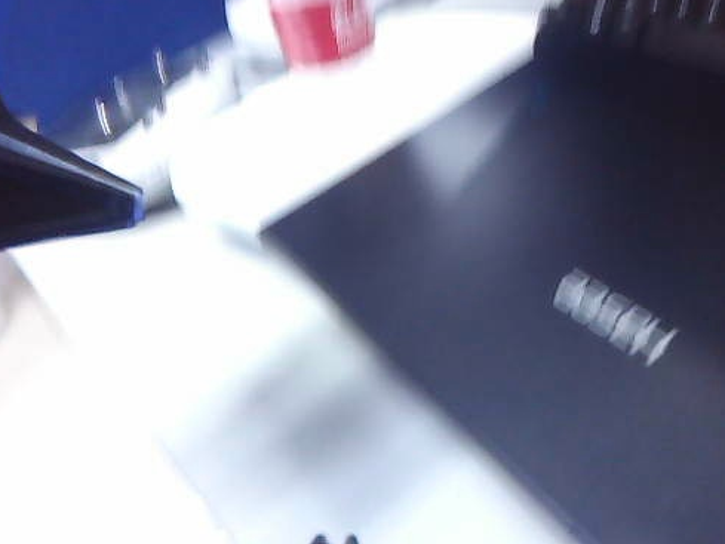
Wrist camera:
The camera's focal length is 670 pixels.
**Which lies at the greater depth: the spot at column 325, row 531 or the spot at column 427, row 154?**
spot at column 427, row 154

**Tell me by how much the spot at column 134, row 129 is farther from the camera than the spot at column 266, row 341. (in inches) Leave out the unit.**
5.7

**Depth ordering question: the spot at column 565, row 395 in front of the spot at column 374, row 510 relative to the camera? Reply YES or NO.**
YES

**Distance from camera to the spot at column 676, row 460: does it exceed 16 in? Reply YES or NO.**
NO

**Say how far the spot at column 374, row 510 is from the spot at column 134, row 129. (in inches) Leave out the unit.**
14.4

